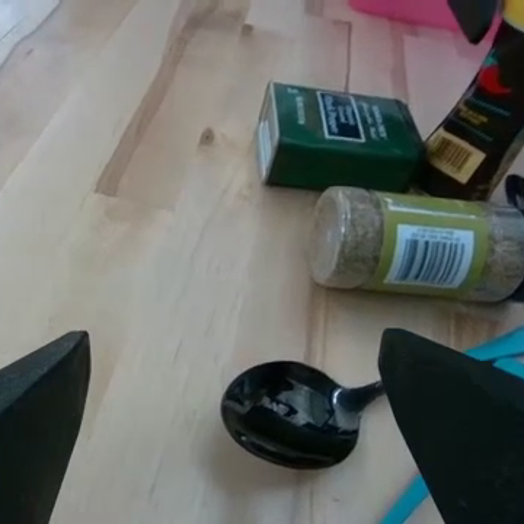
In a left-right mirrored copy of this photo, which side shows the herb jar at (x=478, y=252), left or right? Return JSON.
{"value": "left"}
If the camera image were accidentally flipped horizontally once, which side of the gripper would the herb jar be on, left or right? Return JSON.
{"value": "left"}
